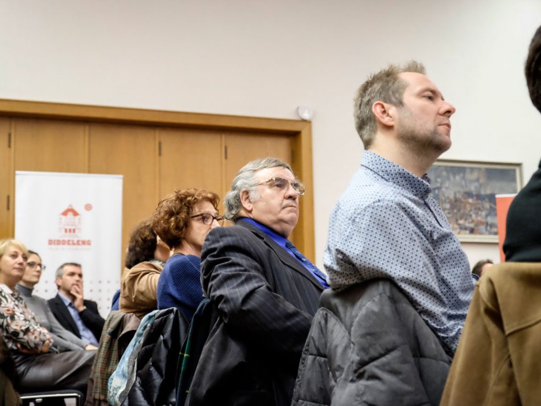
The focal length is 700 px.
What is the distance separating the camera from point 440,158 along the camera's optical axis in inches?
259

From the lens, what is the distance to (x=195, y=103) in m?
6.07

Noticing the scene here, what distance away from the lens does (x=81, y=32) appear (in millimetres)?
5844

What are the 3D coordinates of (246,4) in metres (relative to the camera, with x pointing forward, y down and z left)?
(6.32, -1.79, 0.22)

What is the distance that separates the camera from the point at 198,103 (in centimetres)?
607

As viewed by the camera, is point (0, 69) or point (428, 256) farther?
point (0, 69)

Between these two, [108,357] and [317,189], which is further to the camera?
[317,189]

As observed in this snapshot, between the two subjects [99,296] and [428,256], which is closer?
[428,256]

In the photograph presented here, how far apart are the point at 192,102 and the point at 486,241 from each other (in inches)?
122

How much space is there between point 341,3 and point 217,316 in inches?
194

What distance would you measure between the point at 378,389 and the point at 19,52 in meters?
5.10

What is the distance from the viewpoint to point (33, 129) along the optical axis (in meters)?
5.76

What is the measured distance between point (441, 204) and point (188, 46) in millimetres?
2768

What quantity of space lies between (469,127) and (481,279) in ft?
19.4

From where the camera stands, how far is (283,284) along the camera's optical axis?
7.81 feet

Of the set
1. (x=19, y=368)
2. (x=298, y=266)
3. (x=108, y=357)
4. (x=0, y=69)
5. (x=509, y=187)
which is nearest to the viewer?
(x=298, y=266)

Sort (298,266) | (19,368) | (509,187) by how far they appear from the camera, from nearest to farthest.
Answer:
(298,266)
(19,368)
(509,187)

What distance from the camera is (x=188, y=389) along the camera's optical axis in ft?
7.86

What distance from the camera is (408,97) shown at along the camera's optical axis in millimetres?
1855

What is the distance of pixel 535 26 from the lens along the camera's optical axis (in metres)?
7.25

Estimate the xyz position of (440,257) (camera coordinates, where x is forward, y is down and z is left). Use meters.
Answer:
(1.62, 0.13, -0.39)

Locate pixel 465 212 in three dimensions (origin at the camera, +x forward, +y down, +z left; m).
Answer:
(6.69, 0.09, -1.87)

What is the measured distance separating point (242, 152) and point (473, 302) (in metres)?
5.16
